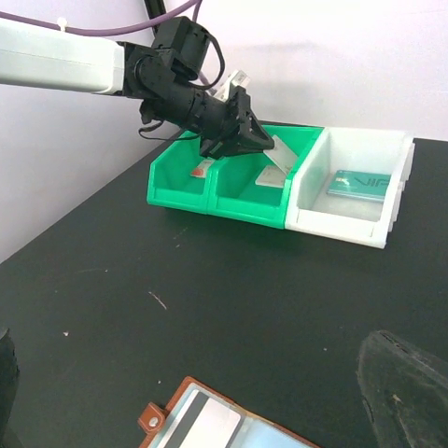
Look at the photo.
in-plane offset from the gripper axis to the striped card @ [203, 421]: 2.0cm right, 24.7cm down
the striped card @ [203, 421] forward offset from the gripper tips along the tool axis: 15.8cm
